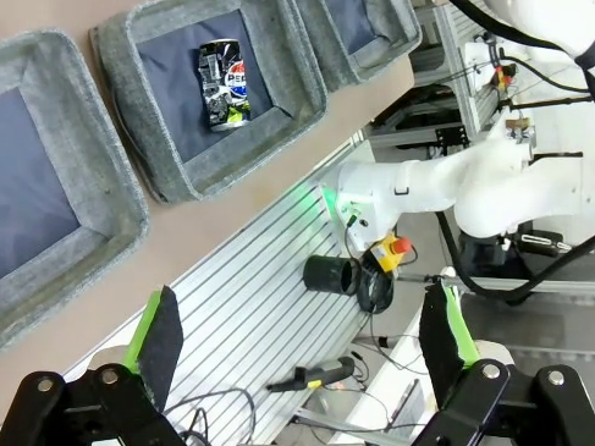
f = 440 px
How much distance separates the camera from the dark can?

538 mm

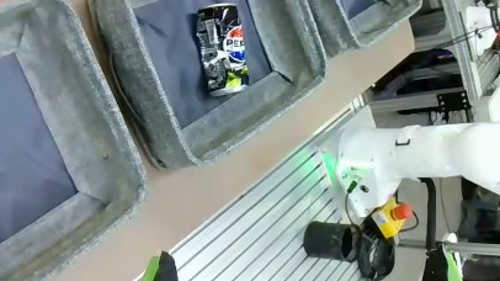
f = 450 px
How much distance separates the camera from the dark can?

541 mm

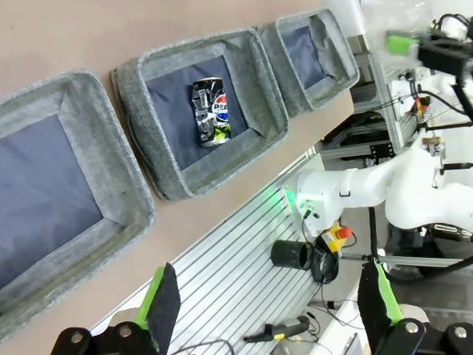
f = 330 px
How much distance separates the camera from the dark can?

537 mm

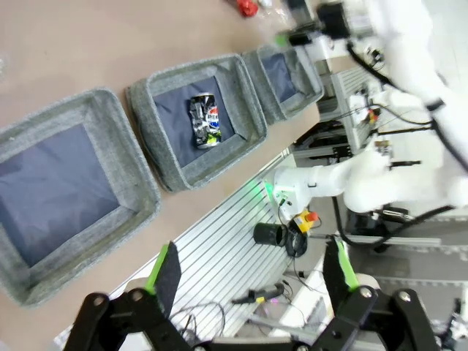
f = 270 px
How much distance separates the camera from the dark can?

540 mm

